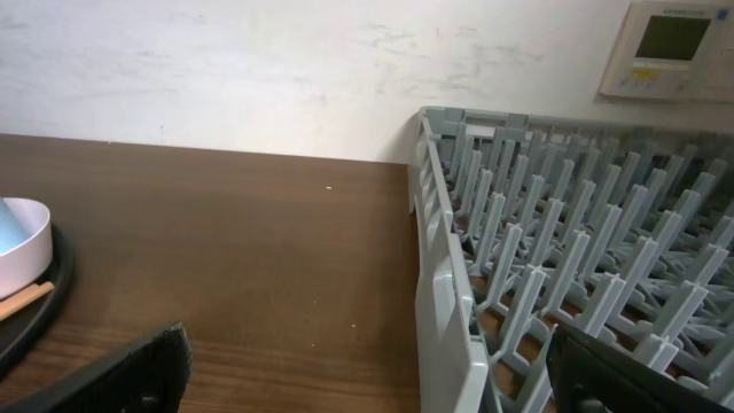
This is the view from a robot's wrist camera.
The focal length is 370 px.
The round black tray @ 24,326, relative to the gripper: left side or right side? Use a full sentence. In this image, the round black tray @ 24,326 sits on the gripper's left.
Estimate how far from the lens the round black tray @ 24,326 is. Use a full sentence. Seen from the camera, the round black tray @ 24,326 lies at a depth of 29.1 centimetres.
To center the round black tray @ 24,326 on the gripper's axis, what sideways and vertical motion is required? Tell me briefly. It's 26.9 centimetres to the left and 13.7 centimetres down.
